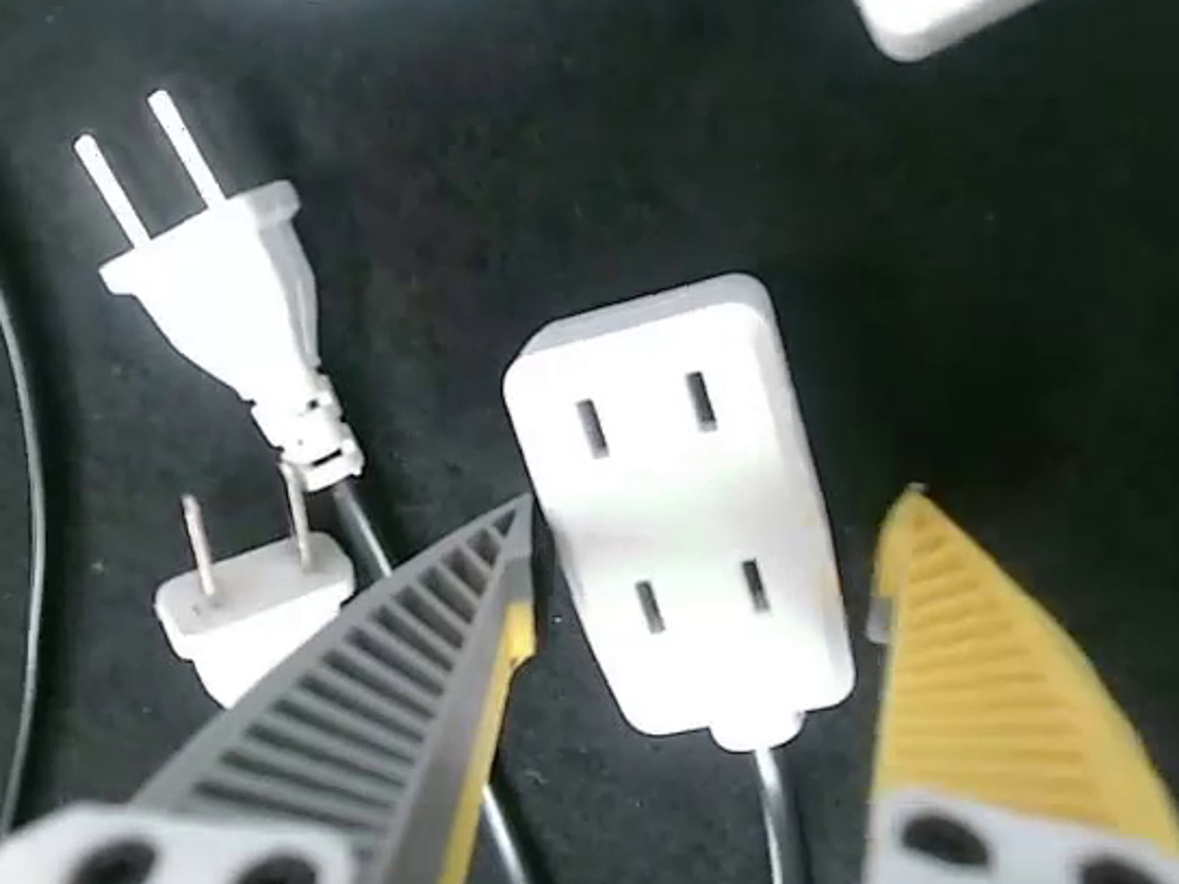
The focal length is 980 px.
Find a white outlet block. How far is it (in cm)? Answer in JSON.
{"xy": [657, 425], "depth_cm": 10.4}
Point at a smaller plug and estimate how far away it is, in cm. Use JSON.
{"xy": [239, 614], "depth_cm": 12.9}
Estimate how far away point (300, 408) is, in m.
0.129
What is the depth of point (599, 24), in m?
0.117
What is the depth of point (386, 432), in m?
0.137
